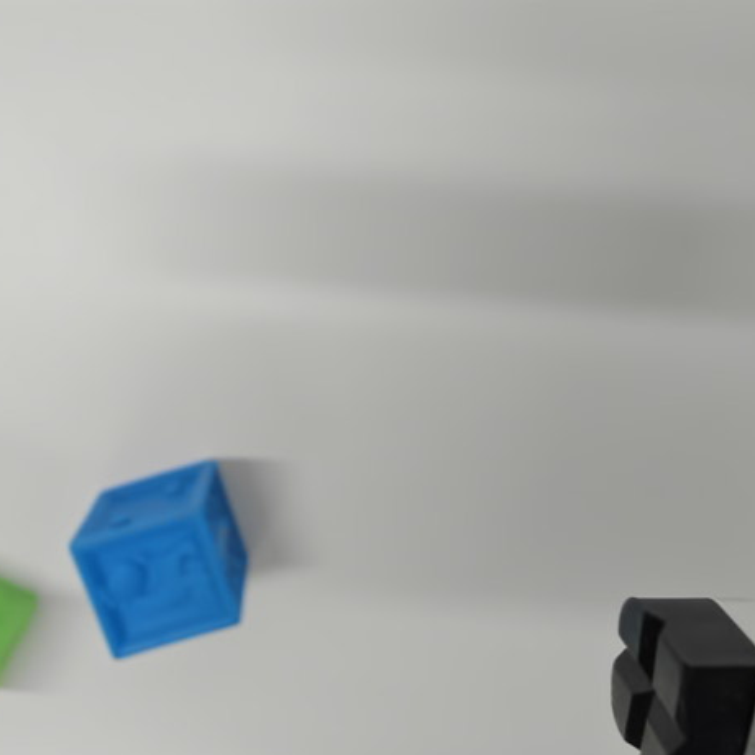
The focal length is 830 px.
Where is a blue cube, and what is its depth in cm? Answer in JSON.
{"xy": [158, 549], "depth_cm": 32.2}
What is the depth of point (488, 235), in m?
0.343
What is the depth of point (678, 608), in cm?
10.2
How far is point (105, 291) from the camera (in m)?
0.347
